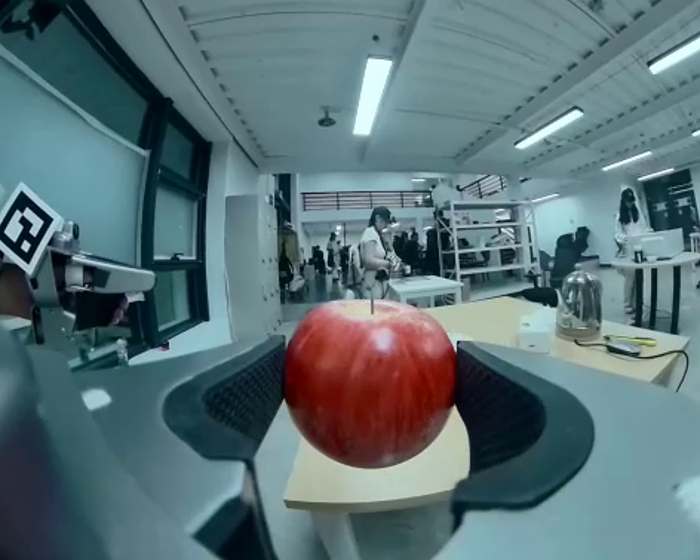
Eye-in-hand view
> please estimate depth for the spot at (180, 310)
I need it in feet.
7.5 ft.
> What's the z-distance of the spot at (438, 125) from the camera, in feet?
8.3 ft.
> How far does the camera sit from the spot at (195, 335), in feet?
7.3 ft.
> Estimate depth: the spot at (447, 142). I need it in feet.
10.0 ft.
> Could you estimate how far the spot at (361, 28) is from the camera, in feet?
3.5 ft.
